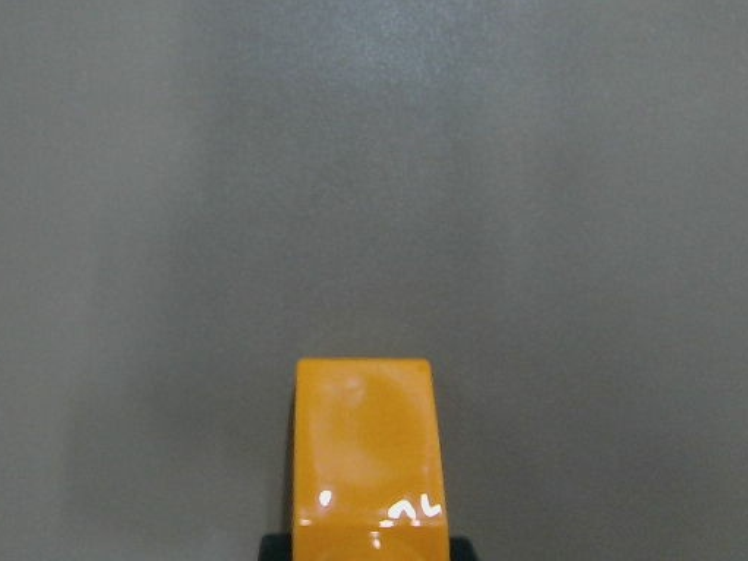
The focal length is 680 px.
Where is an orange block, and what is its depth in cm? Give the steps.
Location: (369, 494)
Edges: (294, 459), (439, 459)
Apparent span = 439 - 294 = 145 px
Real span ≈ 3.1 cm
Depth = focal length · real span / apparent span = 680 · 3.1 / 145 = 14.5 cm
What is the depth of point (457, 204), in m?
0.185
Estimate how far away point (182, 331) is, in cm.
18.0
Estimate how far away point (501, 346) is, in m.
0.177
